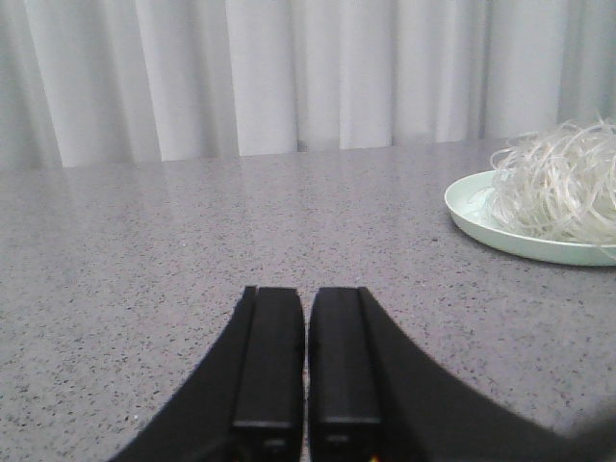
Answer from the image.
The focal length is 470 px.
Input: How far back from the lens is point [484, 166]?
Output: Depth: 0.566 m.
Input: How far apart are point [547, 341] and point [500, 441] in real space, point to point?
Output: 0.222 m or so.
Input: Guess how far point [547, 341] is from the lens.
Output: Its depth is about 0.253 m.
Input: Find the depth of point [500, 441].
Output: 0.061 m from the camera.
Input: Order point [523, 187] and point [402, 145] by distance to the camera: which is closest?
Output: Pretty sure it's point [523, 187].
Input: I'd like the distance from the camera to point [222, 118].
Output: 0.745 m, roughly.
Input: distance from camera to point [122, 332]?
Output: Estimated at 0.291 m.
